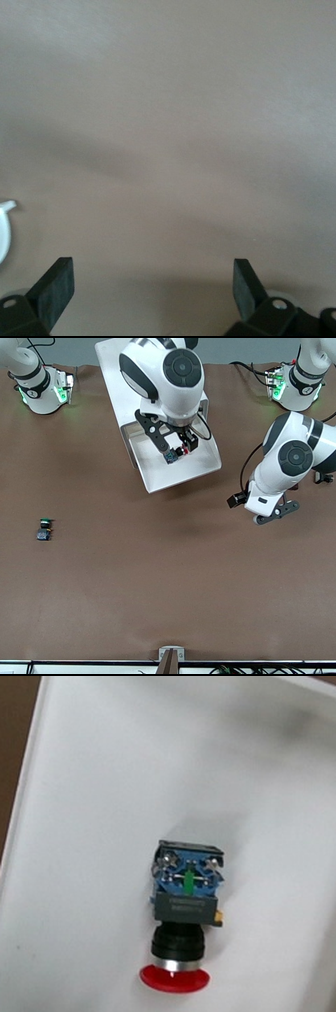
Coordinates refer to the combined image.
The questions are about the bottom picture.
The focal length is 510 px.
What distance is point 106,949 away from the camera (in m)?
0.296

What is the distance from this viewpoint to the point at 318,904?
29.4cm

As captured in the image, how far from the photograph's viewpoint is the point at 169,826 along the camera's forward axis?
0.282m

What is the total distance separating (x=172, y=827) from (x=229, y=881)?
0.045 metres

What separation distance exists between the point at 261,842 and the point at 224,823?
0.077 feet

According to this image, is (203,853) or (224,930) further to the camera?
(224,930)

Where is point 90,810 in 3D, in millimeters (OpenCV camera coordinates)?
(-39, -17, 277)

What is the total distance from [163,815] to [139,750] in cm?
3.6

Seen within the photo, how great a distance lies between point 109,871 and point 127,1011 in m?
0.088

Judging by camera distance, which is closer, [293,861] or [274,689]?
[274,689]

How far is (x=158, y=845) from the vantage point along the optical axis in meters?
0.284

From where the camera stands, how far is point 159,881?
0.277 m

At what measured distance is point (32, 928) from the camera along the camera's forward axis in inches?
11.32

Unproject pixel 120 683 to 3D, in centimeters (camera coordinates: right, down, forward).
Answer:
(-2.2, -7.9, 26.3)

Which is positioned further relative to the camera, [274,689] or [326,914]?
[326,914]

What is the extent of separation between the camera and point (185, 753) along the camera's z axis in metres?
0.272

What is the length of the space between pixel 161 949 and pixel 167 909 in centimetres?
2.4

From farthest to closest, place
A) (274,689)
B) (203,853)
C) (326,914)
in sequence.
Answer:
(326,914) > (203,853) > (274,689)

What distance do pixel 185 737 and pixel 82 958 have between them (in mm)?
135

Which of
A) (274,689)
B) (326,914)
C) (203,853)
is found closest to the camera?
(274,689)

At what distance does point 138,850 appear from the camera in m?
0.284

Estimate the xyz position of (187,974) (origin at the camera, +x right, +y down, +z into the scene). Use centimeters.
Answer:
(1.1, 7.4, 29.0)

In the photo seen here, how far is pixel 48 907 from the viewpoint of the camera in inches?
11.27
